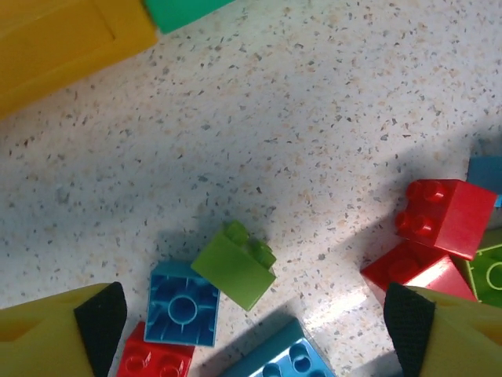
[request] An instruction says 'move ___ from the small lime green brick at (236, 262) to reach the red lego at (145, 359)' in the camera's view. Which word would make it wrong, left or right?
[reply] Right
[request] Filling the blank in 'the small lime green brick at (236, 262) is to the ___ of the red lego at (145, 359)', which word makes it false, right or left?
[reply] Left
